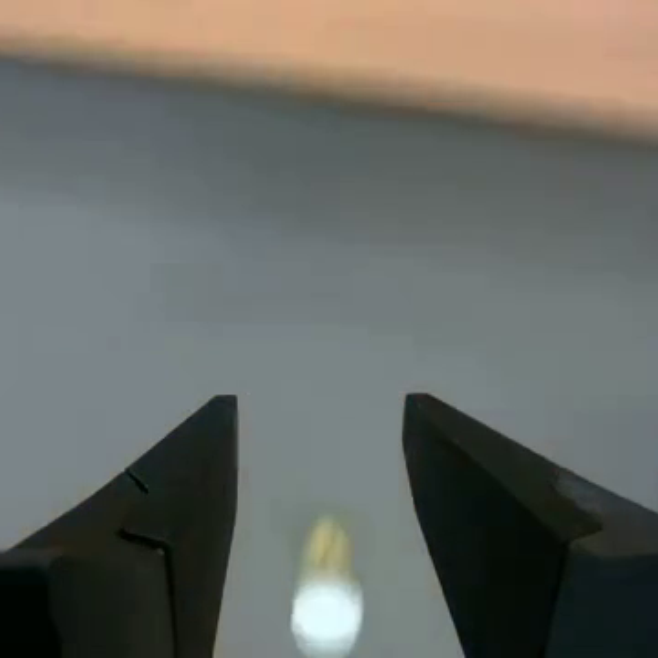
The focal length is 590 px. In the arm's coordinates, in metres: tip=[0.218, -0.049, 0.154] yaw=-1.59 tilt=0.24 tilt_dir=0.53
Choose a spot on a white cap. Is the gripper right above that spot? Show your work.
White cap: at (328, 596)
Where the gripper would land: (346, 309)
Offset right in the image ≈ -0.004 m
Offset up in the image ≈ -0.101 m
Image right, in the arm's axes = (cos(yaw), sin(yaw)) = (cos(-1.59), sin(-1.59)) = (-0.019, -1.000)
Image up, in the arm's axes = (-sin(yaw), cos(yaw)) = (1.000, -0.019)
Move = offset right * image right + offset up * image up = -0.004 * (-0.019, -1.000) + (-0.101) * (1.000, -0.019) = (-0.101, 0.006) m
Target = tip + move = (0.218, -0.049) + (-0.101, 0.006) = (0.117, -0.043) m
Length of the move = sqrt((-0.101)^2 + 0.006^2) = 0.101 m
Lined up (within 0.02 m)? 0.101 >= 0.02, so no
